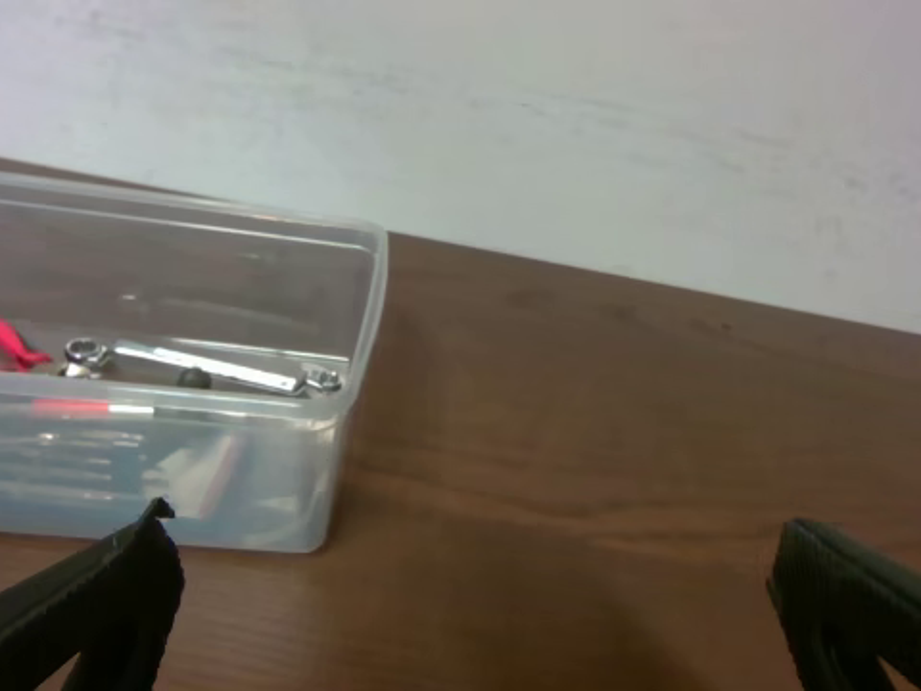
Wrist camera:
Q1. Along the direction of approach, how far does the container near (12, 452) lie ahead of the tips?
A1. 128 millimeters

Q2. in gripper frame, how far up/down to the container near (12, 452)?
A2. 68 millimeters down

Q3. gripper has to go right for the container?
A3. nope

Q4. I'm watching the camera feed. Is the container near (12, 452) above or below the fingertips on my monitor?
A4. above

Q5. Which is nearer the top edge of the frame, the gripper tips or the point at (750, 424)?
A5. the point at (750, 424)

